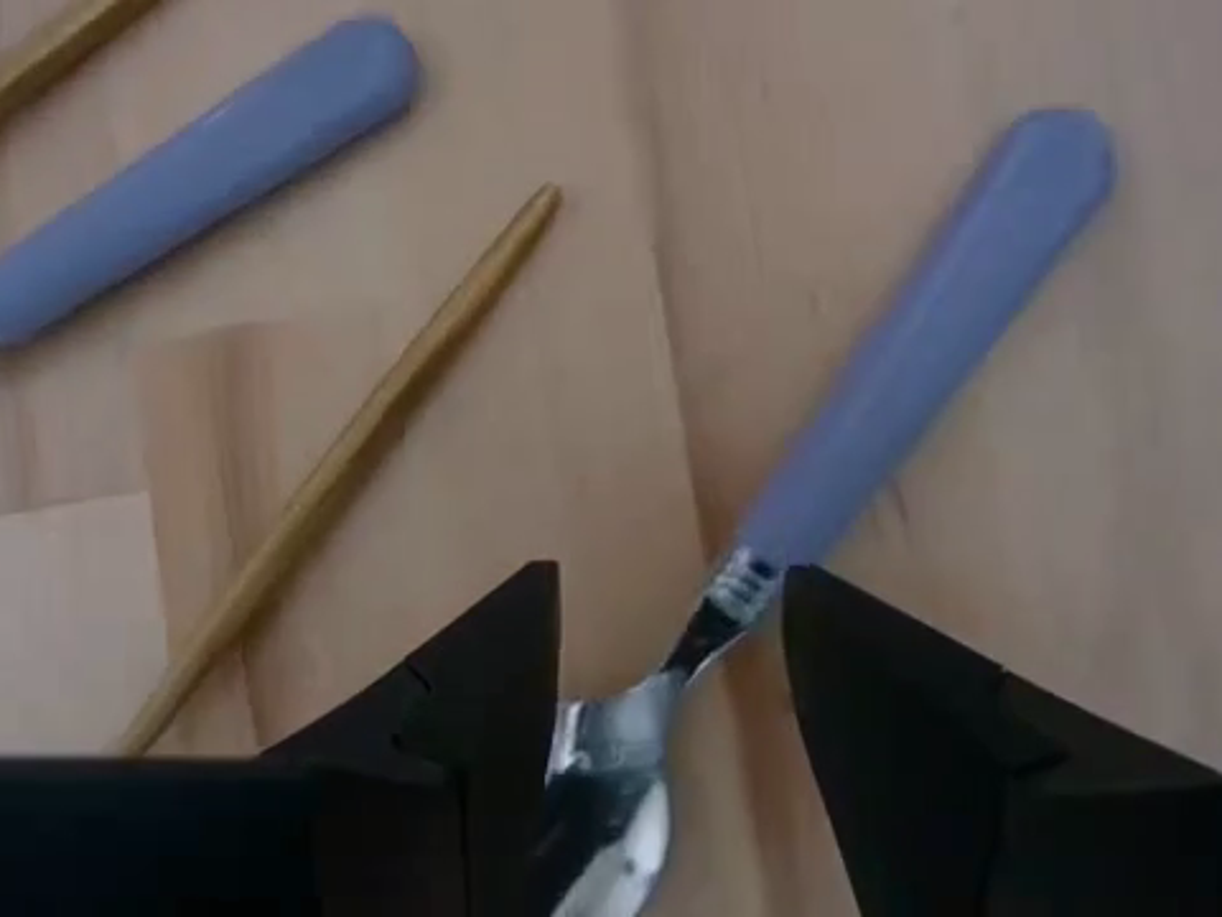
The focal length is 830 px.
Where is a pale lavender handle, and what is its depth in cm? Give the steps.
Pixel: (1045, 179)
Endpoints: (761, 558), (1092, 116)
Size in pixels = sqrt((1092 - 761)**2 + (558 - 116)**2) = 552 px
Real size ~ 8.9 cm
Distance from the camera = focal length * real size / size in pixels = 830 * 8.9 / 552 = 13.4 cm
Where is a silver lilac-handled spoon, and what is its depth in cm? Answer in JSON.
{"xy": [342, 85], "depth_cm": 14.0}
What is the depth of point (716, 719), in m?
0.133
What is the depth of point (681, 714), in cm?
13.3
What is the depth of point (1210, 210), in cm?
13.2
